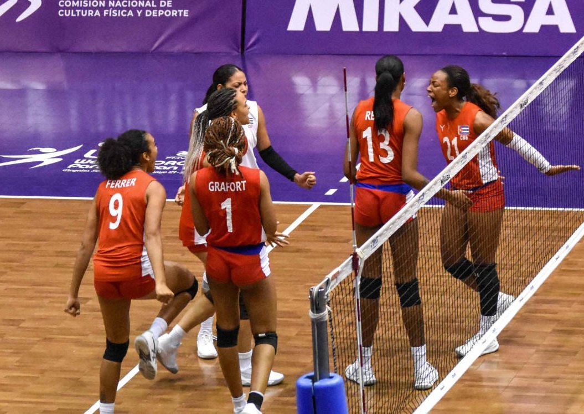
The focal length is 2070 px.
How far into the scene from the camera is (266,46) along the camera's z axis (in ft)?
116

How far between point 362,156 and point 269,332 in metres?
2.07

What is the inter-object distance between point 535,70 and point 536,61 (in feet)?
3.48

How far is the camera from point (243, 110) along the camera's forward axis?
12961mm

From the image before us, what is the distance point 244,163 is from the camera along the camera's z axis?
14.1 meters

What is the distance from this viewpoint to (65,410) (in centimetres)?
1343

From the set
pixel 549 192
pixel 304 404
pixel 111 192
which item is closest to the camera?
pixel 304 404

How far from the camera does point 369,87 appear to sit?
3125cm

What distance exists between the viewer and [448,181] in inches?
513

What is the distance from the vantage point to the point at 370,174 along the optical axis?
45.6ft

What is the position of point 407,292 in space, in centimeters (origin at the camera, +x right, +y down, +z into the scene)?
(77, 57, 1382)

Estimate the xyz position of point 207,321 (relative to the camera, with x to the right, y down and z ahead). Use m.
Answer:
(-0.62, 0.84, 15.30)

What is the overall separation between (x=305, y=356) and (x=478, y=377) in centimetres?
151

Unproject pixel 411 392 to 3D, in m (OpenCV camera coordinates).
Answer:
(0.78, 1.21, 13.58)

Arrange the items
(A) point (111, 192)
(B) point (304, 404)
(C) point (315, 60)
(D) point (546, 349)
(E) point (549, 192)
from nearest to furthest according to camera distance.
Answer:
(B) point (304, 404) → (A) point (111, 192) → (D) point (546, 349) → (E) point (549, 192) → (C) point (315, 60)

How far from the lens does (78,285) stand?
1280cm

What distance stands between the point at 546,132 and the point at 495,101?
457 inches

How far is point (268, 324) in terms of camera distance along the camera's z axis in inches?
486

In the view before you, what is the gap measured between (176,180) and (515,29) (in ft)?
35.1

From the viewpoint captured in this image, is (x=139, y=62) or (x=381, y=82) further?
(x=139, y=62)

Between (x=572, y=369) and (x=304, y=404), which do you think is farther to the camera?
(x=572, y=369)

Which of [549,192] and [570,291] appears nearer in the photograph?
[570,291]

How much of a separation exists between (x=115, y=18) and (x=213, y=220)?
24233 mm
